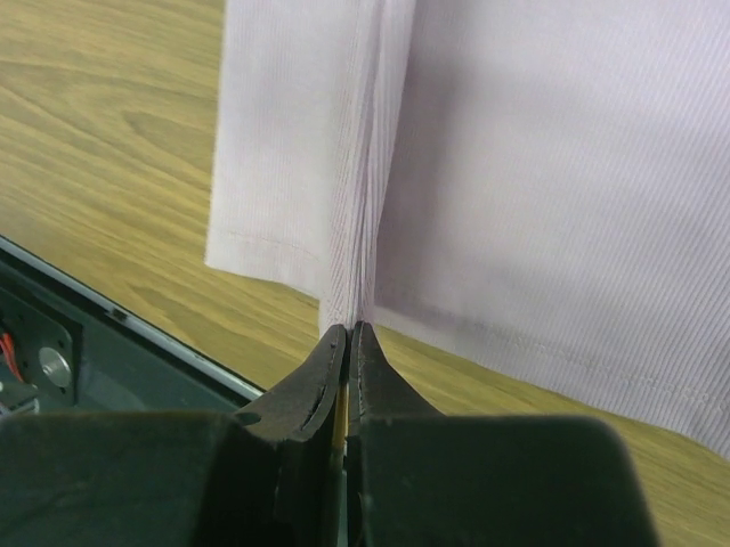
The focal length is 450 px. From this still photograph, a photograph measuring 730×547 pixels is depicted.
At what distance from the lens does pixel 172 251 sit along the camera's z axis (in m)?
0.234

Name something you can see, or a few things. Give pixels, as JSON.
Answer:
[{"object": "hem", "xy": [347, 302]}]

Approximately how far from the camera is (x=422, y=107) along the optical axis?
15.6 centimetres

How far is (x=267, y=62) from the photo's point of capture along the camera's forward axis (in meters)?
0.178

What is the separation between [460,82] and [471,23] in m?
0.018

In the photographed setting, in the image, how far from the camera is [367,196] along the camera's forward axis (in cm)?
15.9

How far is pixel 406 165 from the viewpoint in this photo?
0.541ft

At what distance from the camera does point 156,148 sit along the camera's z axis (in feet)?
0.710

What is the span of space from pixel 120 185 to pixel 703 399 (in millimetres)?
271

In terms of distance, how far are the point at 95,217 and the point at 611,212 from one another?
0.256 metres

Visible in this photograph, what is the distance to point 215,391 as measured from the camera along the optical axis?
0.256m

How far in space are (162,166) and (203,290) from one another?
6.4 centimetres

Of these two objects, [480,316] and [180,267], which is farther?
[180,267]

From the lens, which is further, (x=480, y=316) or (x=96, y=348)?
(x=96, y=348)

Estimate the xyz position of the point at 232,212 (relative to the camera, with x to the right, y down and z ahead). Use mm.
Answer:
(-62, -30, 208)

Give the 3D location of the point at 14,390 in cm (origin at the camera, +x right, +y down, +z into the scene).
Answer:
(-27.9, 9.0, 35.2)

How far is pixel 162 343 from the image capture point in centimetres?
26.9

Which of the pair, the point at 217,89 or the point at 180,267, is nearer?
the point at 217,89
